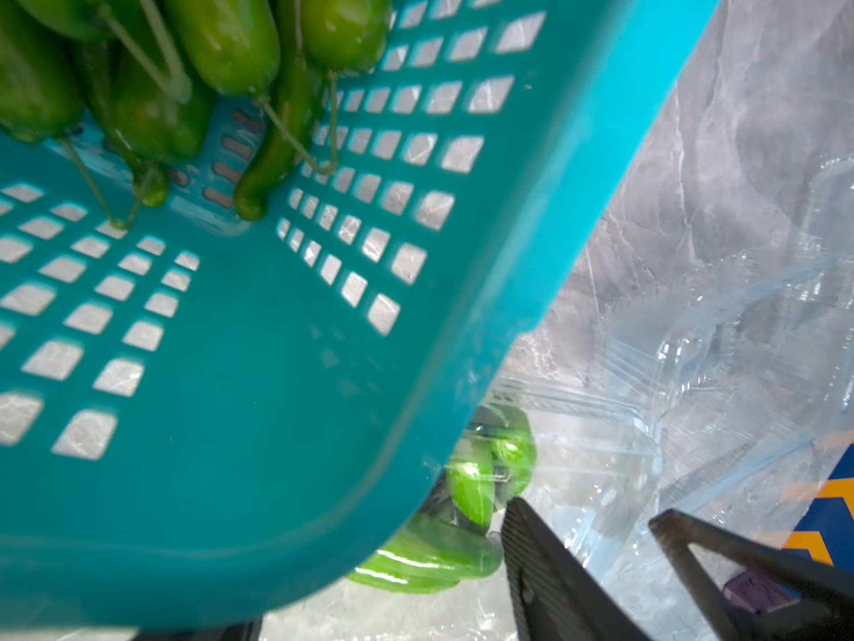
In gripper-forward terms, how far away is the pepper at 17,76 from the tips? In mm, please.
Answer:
39 millimeters
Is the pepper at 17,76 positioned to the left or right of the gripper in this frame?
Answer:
left
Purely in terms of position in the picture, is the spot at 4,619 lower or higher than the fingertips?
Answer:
lower
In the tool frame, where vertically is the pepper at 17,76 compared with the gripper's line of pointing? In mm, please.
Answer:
97 millimeters up
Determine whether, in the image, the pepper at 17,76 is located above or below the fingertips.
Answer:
above
